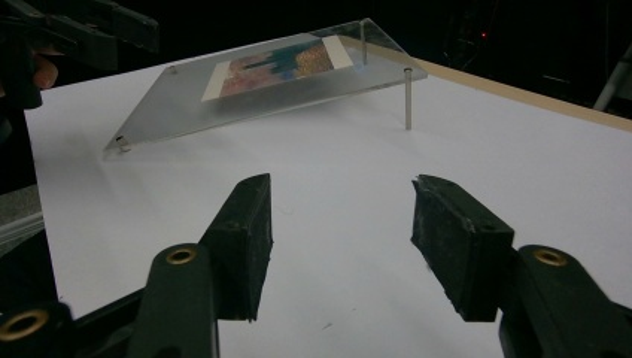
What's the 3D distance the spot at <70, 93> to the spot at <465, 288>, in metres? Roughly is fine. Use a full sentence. The actual distance between the spot at <70, 93> and the spot at <465, 288> is close to 0.59 metres.
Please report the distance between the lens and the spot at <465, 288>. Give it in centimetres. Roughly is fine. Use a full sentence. The camera sees the spot at <465, 288> at a depth of 7 centimetres.
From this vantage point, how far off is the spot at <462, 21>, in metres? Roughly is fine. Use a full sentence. Seen from the camera, the spot at <462, 21> lies at a depth of 1.71 metres.
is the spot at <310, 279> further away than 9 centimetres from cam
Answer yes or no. Yes
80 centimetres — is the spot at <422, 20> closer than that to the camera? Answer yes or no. No
